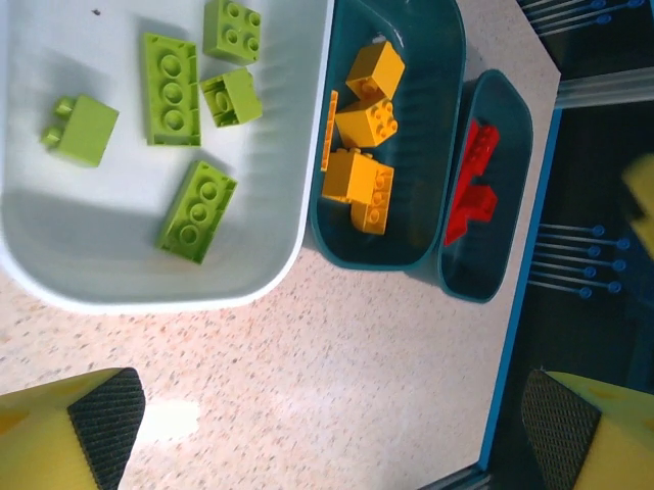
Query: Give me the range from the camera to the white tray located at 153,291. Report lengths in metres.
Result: Approximately 0.214m.
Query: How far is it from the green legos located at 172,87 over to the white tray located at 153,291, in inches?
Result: Approximately 4.9in.
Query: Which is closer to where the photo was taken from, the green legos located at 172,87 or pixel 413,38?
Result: The green legos located at 172,87.
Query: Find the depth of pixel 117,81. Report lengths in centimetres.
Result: Approximately 23.1cm.
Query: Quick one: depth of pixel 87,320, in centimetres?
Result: Approximately 24.0cm.
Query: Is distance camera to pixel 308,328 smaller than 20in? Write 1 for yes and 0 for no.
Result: 1
